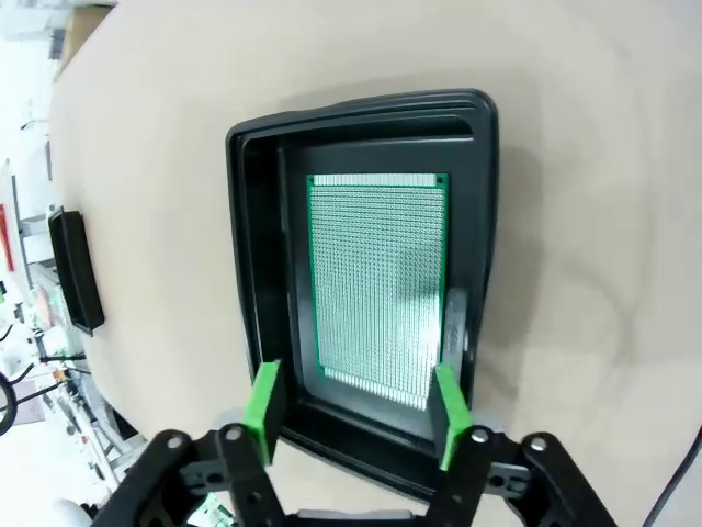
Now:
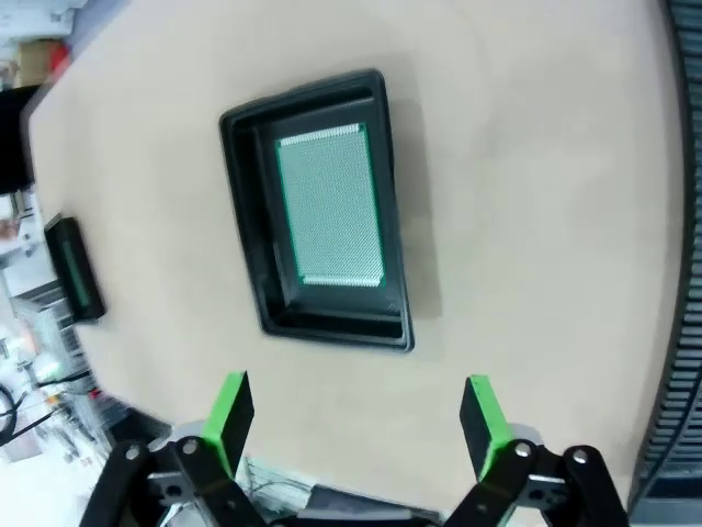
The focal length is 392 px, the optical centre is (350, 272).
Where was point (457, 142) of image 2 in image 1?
[589, 234]
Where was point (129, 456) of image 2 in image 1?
on the gripper
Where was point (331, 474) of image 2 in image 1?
out of view
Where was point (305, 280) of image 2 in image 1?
[324, 371]
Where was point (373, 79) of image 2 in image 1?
[477, 109]
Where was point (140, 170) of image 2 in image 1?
[143, 176]
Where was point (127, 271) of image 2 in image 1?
[125, 287]
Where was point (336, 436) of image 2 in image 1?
out of view
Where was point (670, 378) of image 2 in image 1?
out of view
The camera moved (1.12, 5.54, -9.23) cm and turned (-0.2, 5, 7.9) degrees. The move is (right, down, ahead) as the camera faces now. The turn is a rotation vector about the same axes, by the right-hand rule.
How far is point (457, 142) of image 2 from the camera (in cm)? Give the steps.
Same point in image 1: (589, 234)
Lens distortion: too large to triangulate
Estimated depth ≈ 23.5 cm
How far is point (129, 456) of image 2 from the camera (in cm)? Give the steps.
Same point in image 1: it moves with the camera, so can't triangulate
Estimated depth ≈ 8.5 cm
